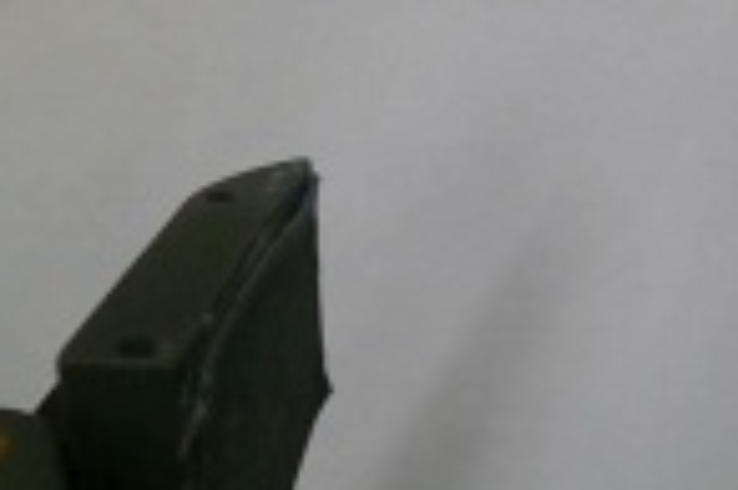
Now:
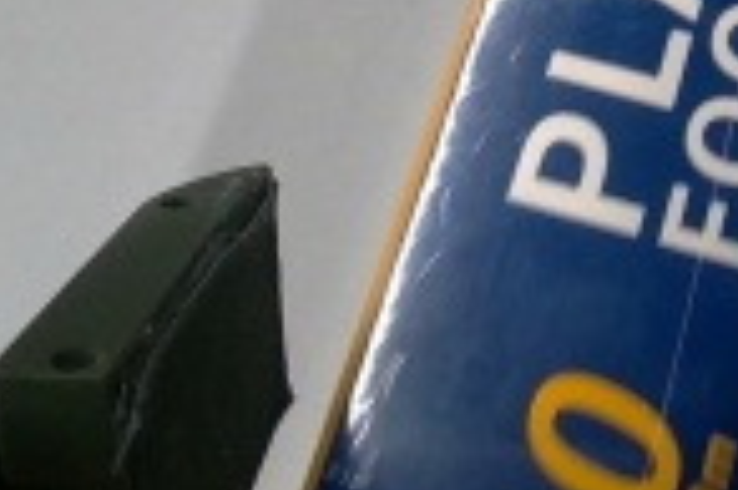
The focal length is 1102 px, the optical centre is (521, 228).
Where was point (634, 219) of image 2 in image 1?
moved
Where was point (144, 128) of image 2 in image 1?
out of view
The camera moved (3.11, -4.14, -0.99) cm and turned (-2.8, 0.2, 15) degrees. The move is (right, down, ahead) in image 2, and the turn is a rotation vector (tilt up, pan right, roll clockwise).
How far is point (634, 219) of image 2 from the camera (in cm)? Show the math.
In image 1: it moved, so can't triangulate
Depth by eye ≈ 10.7 cm
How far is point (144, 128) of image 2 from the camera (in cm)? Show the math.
In image 1: out of view, so can't triangulate
Depth by eye ≈ 20.0 cm
